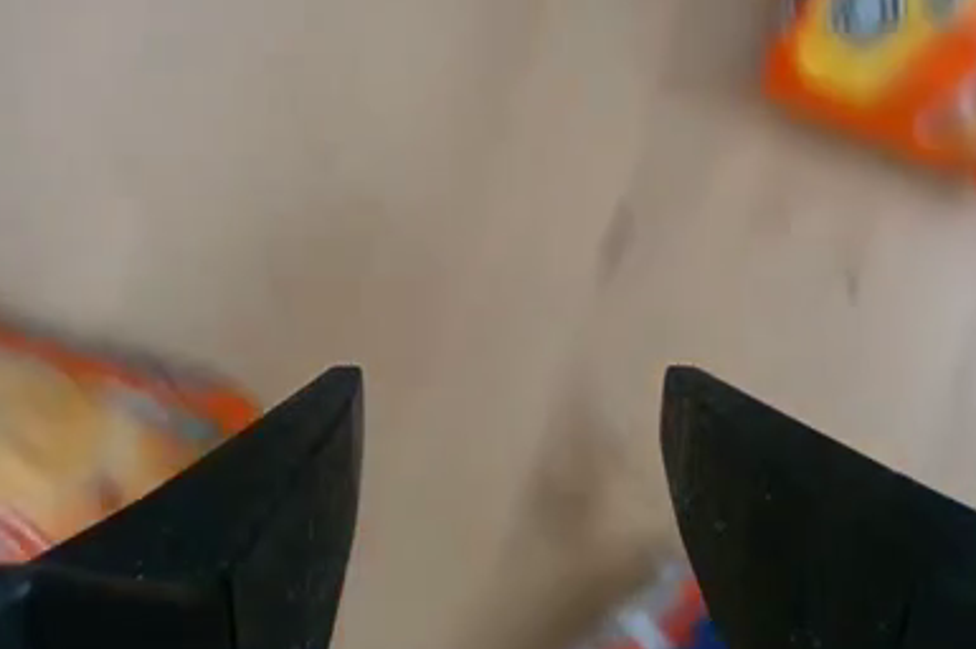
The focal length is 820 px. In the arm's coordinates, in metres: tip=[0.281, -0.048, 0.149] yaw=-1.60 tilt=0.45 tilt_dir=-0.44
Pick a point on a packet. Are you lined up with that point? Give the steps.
Packet: at (941, 41)
Where the gripper would land: (375, 343)
Error right in the image ≈ 0.171 m
Error up in the image ≈ 0.094 m
Image right, in the arm's axes = (cos(yaw), sin(yaw)) = (cos(-1.60), sin(-1.60)) = (-0.029, -1.000)
Image up, in the arm's axes = (-sin(yaw), cos(yaw)) = (1.000, -0.029)
Move = error right · image right + error up · image up = 0.171 · (-0.029, -1.000) + 0.094 · (1.000, -0.029) = (0.089, -0.174) m
Goal = tip + move = (0.281, -0.048) + (0.089, -0.174) = (0.370, -0.222) m
Length of the move = √(0.089² + (-0.174)²) = 0.195 m
Lined up (within 0.02 m)? 0.195 ≥ 0.02, so no
